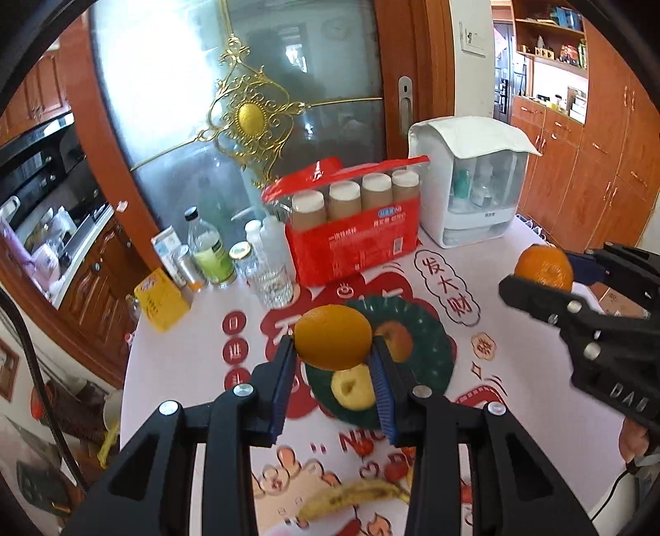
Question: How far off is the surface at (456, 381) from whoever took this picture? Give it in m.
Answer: ~0.353 m

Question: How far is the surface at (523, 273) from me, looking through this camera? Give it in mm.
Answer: ~106 mm

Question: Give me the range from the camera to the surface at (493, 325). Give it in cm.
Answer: ~40.7 cm

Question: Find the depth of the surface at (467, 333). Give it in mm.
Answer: ~408 mm

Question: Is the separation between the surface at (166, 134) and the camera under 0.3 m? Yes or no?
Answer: no

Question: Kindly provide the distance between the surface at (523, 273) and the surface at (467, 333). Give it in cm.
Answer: ~35.2 cm

